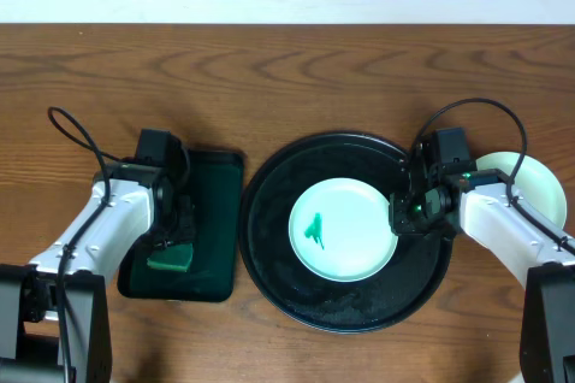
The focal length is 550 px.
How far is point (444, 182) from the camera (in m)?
0.684
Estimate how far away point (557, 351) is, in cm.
45.7
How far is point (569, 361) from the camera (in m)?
0.462
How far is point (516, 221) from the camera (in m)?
0.560
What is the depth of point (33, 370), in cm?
45.5
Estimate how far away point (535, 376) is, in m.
0.490
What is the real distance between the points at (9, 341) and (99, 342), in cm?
7.1
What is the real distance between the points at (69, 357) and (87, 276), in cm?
6.7
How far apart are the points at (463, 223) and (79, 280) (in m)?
0.434
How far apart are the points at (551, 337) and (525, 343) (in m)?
0.047
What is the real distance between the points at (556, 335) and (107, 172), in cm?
48.6
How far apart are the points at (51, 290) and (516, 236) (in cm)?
44.0
